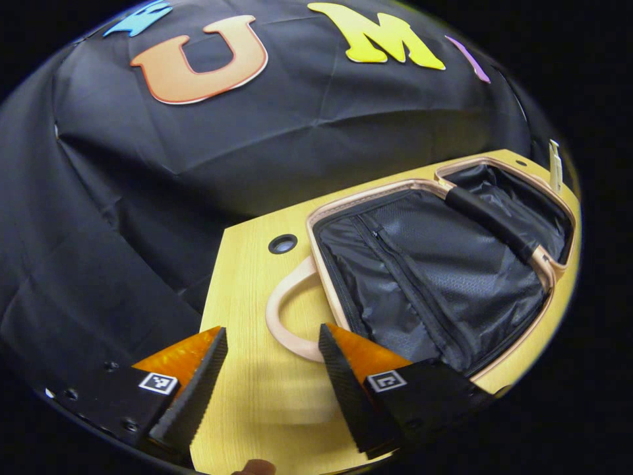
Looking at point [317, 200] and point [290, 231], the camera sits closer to point [290, 231].
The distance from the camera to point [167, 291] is 38 cm.
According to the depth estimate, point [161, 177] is 30 cm from the camera.
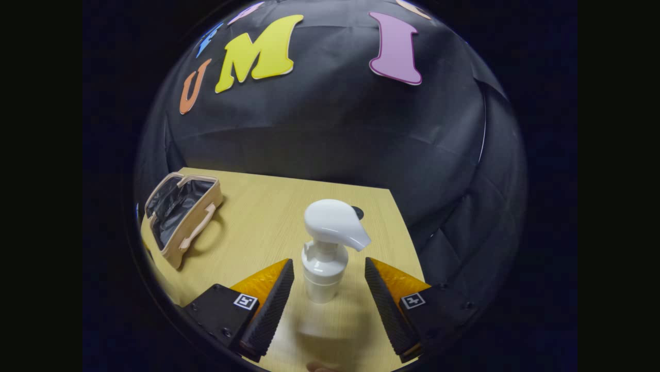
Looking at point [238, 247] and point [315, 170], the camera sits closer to point [238, 247].
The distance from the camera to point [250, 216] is 39 cm.
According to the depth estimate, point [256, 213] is 40 cm from the camera.
